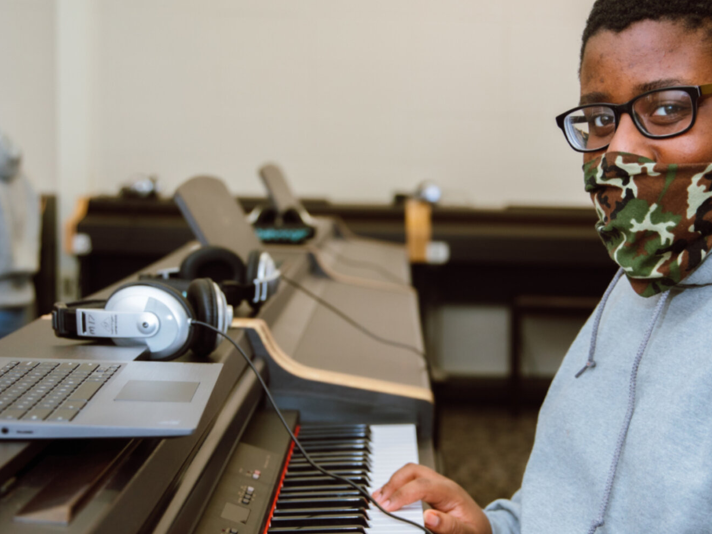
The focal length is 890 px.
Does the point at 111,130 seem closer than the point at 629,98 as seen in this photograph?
No

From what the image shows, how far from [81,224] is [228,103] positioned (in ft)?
3.18

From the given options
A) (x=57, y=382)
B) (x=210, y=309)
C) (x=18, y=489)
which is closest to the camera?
(x=18, y=489)

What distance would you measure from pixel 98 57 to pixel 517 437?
2574mm

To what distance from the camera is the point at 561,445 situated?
105cm

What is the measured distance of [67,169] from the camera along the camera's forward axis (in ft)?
13.8

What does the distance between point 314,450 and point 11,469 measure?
0.61m

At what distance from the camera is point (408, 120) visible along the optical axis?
431 cm

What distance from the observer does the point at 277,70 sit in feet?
14.0

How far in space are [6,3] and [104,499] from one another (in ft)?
10.9

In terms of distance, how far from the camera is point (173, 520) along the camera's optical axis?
0.85 metres

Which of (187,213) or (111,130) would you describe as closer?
(187,213)

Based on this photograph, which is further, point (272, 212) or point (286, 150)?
point (286, 150)

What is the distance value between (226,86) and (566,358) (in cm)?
339

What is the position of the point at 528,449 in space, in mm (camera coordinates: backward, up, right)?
(-3613, -756, 713)

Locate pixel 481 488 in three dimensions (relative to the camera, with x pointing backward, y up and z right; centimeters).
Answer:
(-306, -78, 44)

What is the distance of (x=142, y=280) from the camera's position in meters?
1.28

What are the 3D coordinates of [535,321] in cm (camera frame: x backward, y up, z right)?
(-428, -27, 87)

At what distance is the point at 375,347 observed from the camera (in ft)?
5.96

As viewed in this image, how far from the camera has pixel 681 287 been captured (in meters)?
0.94

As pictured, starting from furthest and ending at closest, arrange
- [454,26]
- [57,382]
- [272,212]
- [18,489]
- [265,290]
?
[454,26] → [272,212] → [265,290] → [57,382] → [18,489]

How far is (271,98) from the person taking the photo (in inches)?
169

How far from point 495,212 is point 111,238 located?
1626mm
